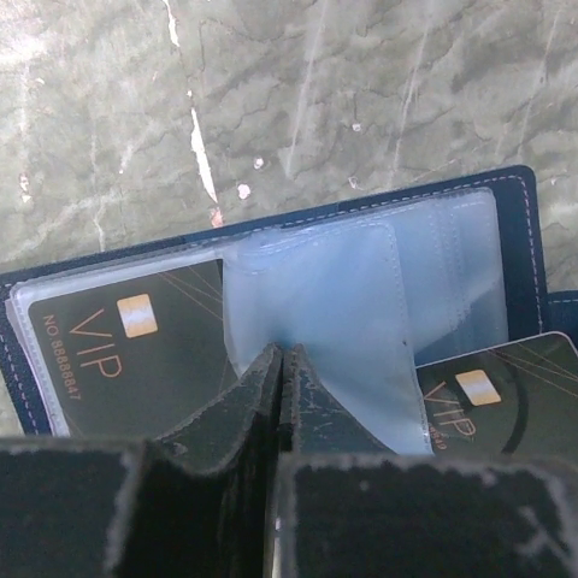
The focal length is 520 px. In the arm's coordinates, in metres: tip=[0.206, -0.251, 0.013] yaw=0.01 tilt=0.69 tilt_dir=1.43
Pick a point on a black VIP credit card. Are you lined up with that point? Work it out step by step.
Black VIP credit card: at (129, 334)
Going straight down, the gripper lands at: (283, 343)
Offset right in the image ≈ -0.043 m
Offset up in the image ≈ 0.007 m
Image right, in the arm's axes = (cos(yaw), sin(yaw)) = (cos(0.01), sin(0.01)) = (1.000, 0.010)
Image up, in the arm's axes = (-sin(yaw), cos(yaw)) = (-0.010, 1.000)
Move = offset right × image right + offset up × image up = -0.043 × (1.000, 0.010) + 0.007 × (-0.010, 1.000) = (-0.043, 0.007) m
Goal = tip + move = (0.206, -0.251) + (-0.043, 0.007) = (0.163, -0.244) m
Length of the move = √((-0.043)² + 0.007²) = 0.044 m
Lined up (within 0.02 m)? 0.044 ≥ 0.02, so no
